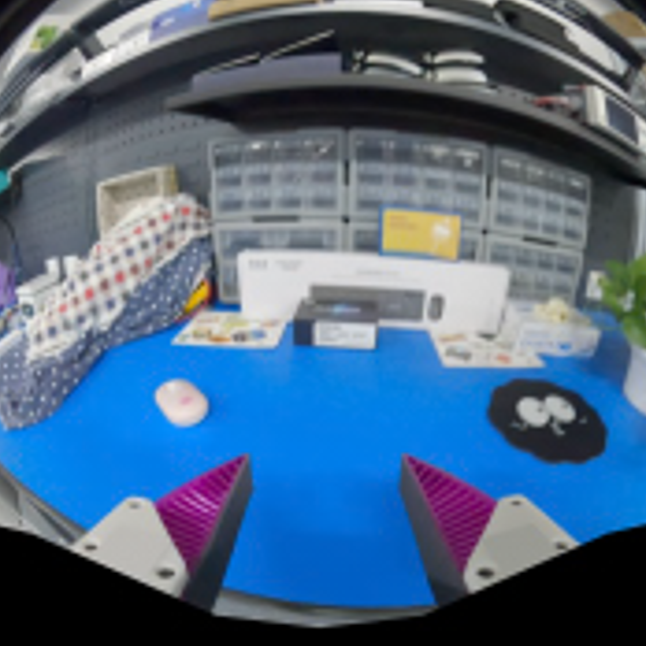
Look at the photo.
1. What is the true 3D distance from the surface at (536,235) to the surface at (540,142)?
29.5cm
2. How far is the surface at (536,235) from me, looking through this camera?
57.9cm
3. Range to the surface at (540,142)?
59.3cm
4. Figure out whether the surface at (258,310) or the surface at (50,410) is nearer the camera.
the surface at (50,410)
